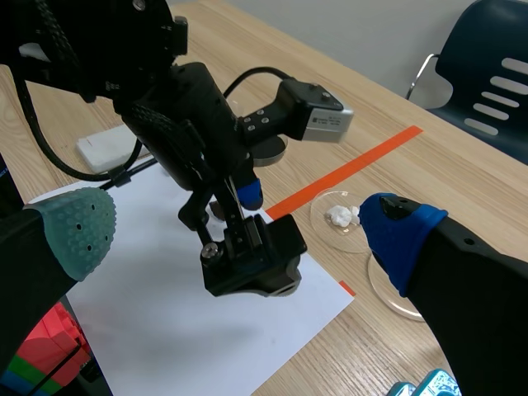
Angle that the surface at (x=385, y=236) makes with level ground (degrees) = 88
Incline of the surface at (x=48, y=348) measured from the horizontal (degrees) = 71
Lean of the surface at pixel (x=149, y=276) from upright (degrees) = 90
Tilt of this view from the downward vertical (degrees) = 42
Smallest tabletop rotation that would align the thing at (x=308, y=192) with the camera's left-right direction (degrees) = 39
